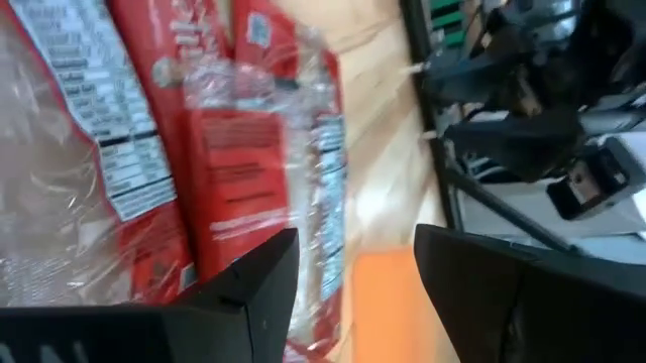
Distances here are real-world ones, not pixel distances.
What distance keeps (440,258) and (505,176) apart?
21.2 centimetres

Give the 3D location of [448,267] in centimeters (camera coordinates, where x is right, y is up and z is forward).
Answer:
(3.0, -2.0, 7.9)

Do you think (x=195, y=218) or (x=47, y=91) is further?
(x=195, y=218)

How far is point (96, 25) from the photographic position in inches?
4.34

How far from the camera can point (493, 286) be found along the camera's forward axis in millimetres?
62

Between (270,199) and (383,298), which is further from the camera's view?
(383,298)

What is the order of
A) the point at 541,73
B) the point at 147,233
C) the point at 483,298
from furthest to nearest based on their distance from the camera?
1. the point at 541,73
2. the point at 147,233
3. the point at 483,298

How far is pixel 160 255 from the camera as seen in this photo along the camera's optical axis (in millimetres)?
127

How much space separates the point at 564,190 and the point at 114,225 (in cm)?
27.2

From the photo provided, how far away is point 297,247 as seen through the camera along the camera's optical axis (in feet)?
0.337

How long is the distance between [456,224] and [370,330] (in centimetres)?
38.7

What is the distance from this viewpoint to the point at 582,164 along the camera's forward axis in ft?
0.726

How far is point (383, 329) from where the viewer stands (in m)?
0.292

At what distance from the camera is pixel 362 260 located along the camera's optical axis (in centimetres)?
30.8

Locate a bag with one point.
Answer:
(252, 150)

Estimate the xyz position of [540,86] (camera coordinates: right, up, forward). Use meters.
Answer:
(0.164, 0.075, 0.248)

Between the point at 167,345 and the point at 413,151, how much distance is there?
463 millimetres

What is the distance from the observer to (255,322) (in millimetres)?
68
